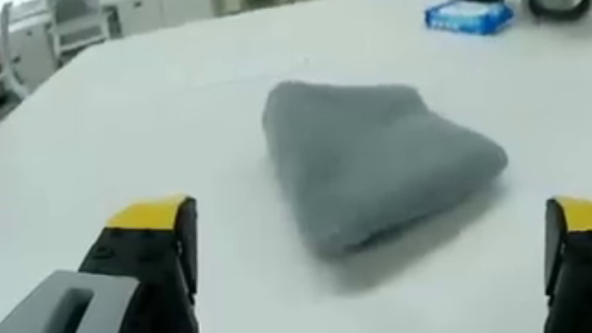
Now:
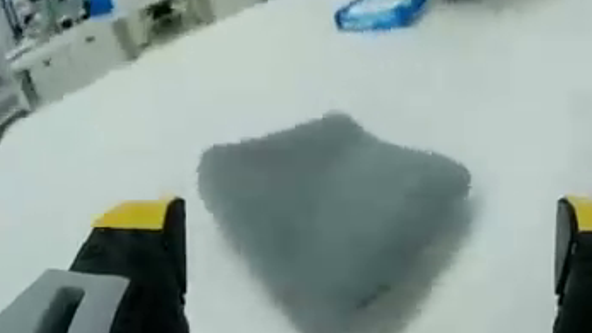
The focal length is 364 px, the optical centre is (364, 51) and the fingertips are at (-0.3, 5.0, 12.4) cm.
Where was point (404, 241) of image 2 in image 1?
[431, 195]
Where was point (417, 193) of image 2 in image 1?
[455, 159]
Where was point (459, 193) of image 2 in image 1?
[494, 170]
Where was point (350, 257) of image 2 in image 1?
[379, 193]
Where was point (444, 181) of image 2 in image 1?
[482, 157]
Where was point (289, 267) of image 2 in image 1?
[320, 191]
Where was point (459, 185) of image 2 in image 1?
[496, 163]
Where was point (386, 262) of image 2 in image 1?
[410, 207]
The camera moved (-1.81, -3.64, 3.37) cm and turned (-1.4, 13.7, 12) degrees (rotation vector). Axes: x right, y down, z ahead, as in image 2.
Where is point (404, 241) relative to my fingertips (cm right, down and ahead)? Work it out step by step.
Match in image 1: (431, 195)
Lens distortion: too large to triangulate
Depth by eye ≈ 22.4 cm
Right of the camera ≈ 2.7 cm
Down from the camera ≈ 13.0 cm
Offset = (right, down, depth) - fingertips = (2.7, 13.0, 22.4) - (-0.3, 5.0, 12.4) = (3.0, 8.0, 10.0) cm
Between the fingers? no
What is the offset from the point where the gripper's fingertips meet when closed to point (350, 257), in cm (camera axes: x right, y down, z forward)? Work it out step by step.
Match in image 1: (379, 193)
Lens distortion: too large to triangulate
Depth by eye ≈ 21.0 cm
Right of the camera ≈ -0.9 cm
Down from the camera ≈ 13.4 cm
Offset = (right, down, depth) - fingertips = (-0.9, 13.4, 21.0) - (-0.3, 5.0, 12.4) = (-0.6, 8.4, 8.6) cm
Between the fingers? no
